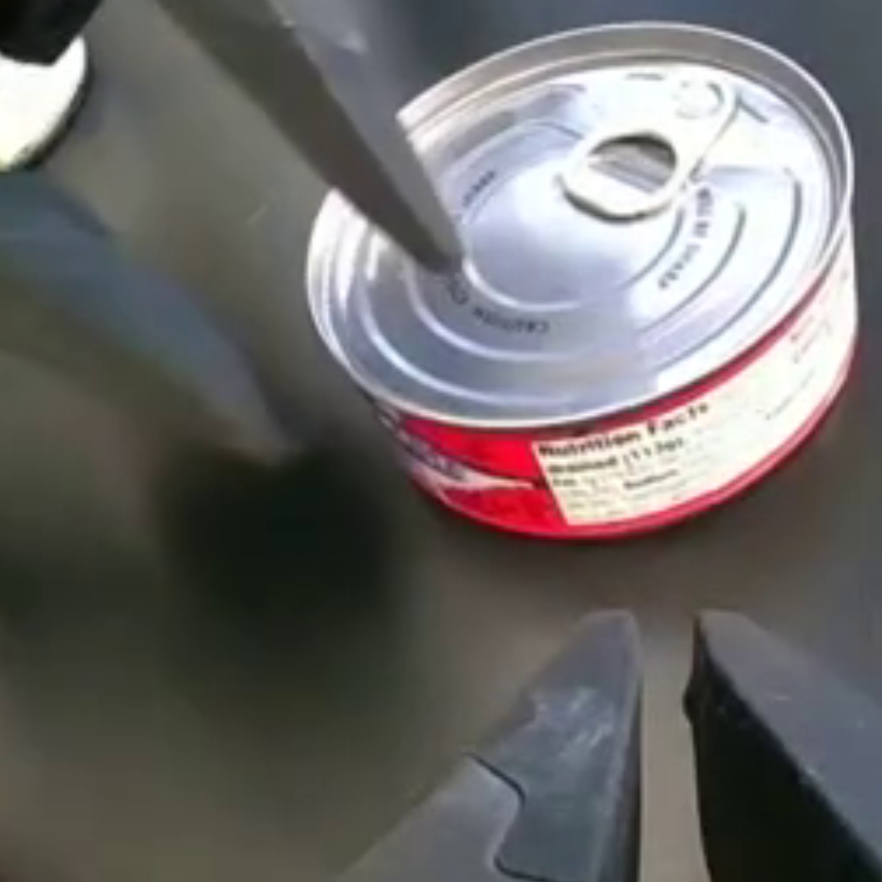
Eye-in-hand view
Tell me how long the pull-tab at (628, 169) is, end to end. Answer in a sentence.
Physically, the pull-tab at (628, 169) is about 2.9 centimetres in length.
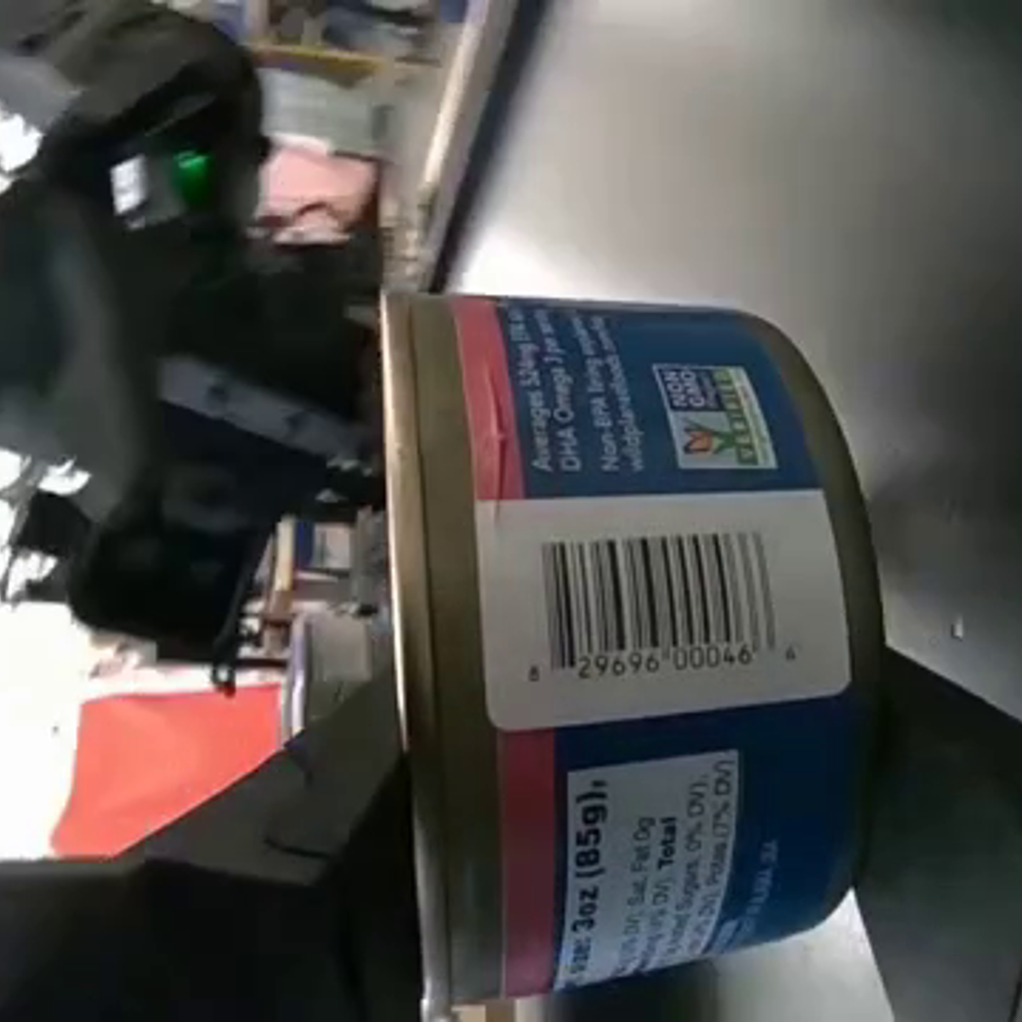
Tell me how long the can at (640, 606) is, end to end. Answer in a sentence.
Physically, the can at (640, 606) is about 6.8 centimetres in length.
